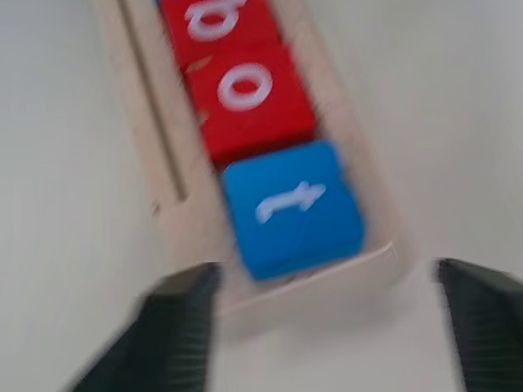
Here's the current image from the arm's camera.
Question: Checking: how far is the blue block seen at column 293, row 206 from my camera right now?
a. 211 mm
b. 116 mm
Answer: b. 116 mm

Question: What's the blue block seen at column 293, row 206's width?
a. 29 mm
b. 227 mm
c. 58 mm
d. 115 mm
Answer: a. 29 mm

